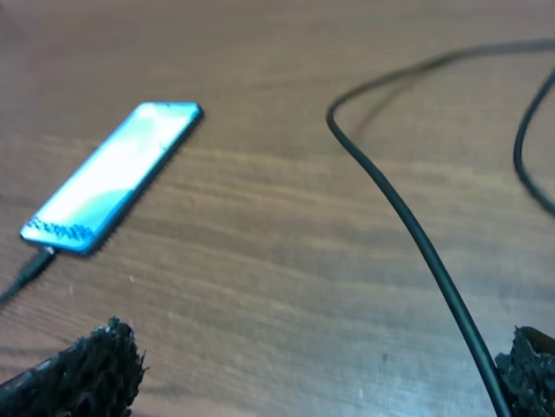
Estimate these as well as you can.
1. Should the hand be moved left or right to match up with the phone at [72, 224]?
Compared with the jaws, the phone at [72, 224] is off to the left.
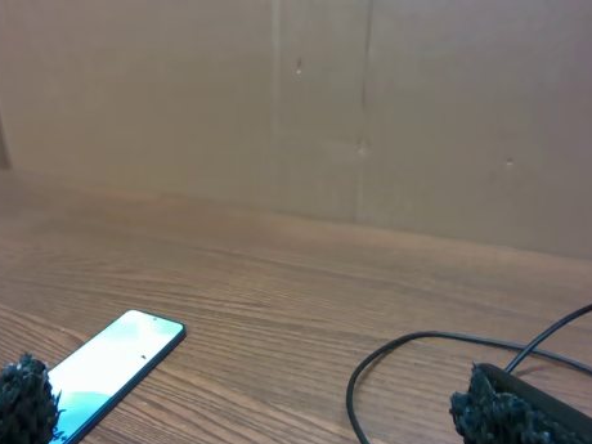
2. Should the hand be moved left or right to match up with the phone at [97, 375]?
Compared with the jaws, the phone at [97, 375] is off to the left.
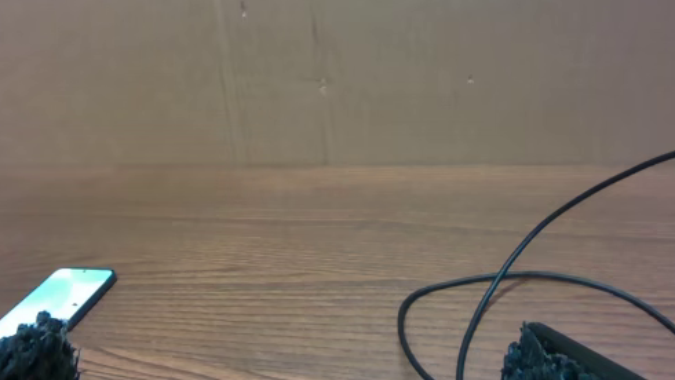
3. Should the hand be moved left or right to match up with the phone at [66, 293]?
Compared with the jaws, the phone at [66, 293] is off to the left.
